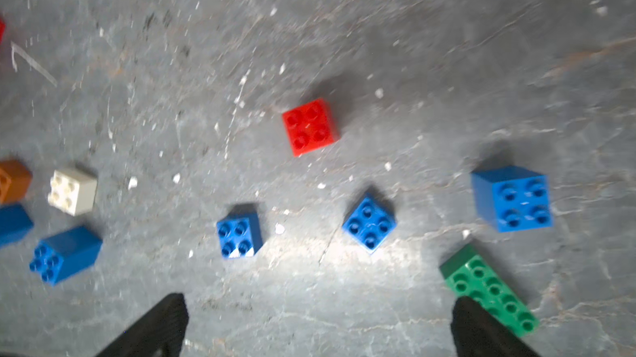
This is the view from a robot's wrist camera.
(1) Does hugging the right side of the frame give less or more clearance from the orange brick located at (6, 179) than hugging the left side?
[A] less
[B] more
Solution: [B]
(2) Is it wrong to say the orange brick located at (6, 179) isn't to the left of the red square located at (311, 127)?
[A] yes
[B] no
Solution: [A]
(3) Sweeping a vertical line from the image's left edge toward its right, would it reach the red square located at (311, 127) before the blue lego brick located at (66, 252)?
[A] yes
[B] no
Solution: [B]
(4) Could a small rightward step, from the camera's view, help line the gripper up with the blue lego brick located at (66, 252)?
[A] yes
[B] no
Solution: [B]
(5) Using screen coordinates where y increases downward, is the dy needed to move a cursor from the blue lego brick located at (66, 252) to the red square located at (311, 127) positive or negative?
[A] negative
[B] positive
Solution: [A]
